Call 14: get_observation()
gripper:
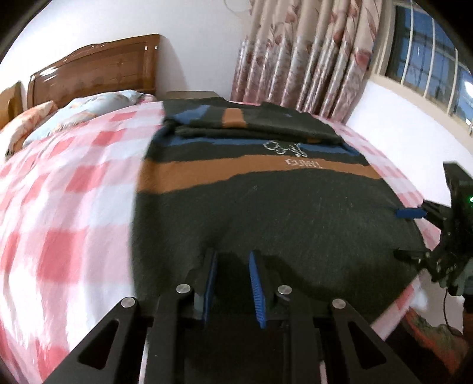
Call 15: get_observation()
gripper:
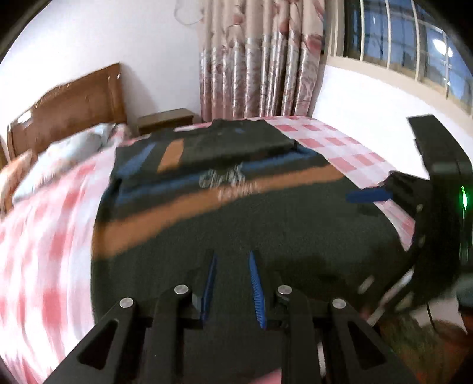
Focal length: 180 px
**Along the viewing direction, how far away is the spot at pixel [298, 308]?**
The spot at pixel [298, 308] sits about 64 mm away.

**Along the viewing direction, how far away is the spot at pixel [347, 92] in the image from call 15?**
It's about 460 mm away.

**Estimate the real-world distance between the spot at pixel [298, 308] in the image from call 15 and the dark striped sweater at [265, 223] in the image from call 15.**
Straight line: 157 mm.

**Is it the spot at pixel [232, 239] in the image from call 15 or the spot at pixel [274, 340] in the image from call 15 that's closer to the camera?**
The spot at pixel [274, 340] in the image from call 15 is nearer.

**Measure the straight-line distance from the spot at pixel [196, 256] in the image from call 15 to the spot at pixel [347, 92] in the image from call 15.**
Estimated: 700 mm.

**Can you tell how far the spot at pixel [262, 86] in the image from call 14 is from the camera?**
Around 1071 mm.

